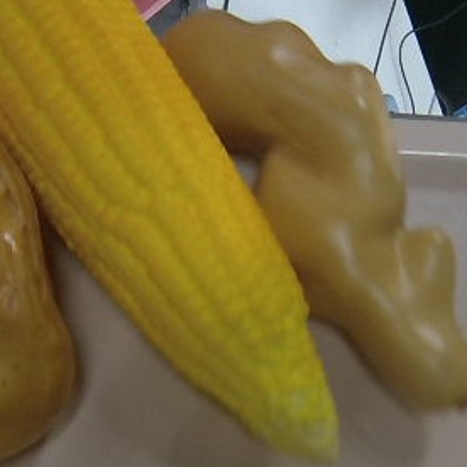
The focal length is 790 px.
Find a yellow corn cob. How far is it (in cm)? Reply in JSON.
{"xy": [122, 170], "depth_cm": 17.4}
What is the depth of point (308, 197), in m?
0.198
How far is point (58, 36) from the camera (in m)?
0.172
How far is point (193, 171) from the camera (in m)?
0.178
